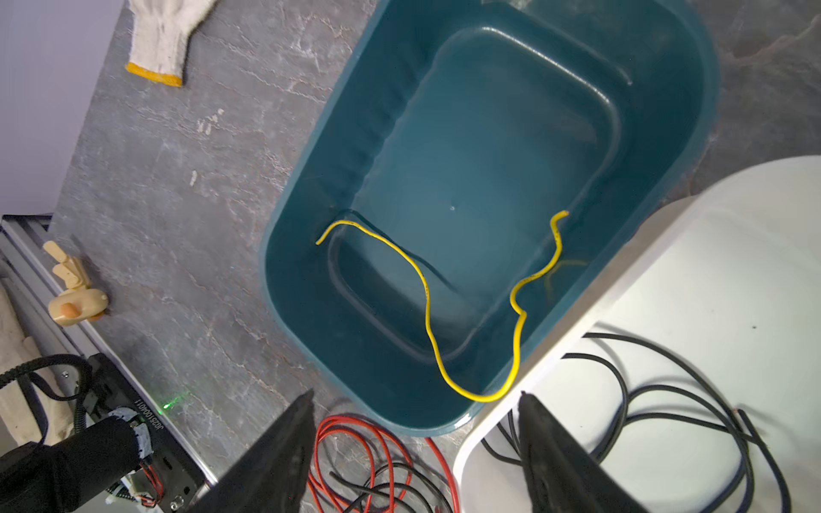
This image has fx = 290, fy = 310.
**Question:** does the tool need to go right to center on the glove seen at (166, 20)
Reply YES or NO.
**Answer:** NO

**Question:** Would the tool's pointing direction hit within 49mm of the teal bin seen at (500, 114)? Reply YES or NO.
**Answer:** NO

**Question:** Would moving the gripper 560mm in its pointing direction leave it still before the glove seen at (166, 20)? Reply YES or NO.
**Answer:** NO

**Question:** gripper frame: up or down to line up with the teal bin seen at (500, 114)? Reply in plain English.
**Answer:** In gripper coordinates, pointing straight at the teal bin seen at (500, 114) requires the gripper to move up.

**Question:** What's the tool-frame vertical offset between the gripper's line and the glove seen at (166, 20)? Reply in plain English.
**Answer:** In the gripper's frame, the glove seen at (166, 20) sits relative to its pointing line, up or down, at 143mm up.

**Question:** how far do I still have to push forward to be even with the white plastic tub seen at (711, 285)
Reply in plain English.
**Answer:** For the fingertips to be even with the white plastic tub seen at (711, 285), the arm must advance 81mm.

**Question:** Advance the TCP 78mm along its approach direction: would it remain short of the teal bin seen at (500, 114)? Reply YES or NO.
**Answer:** YES

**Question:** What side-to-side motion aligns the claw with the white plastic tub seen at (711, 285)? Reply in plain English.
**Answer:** For the fingers to line up with the white plastic tub seen at (711, 285), the hand should shift 181mm right.

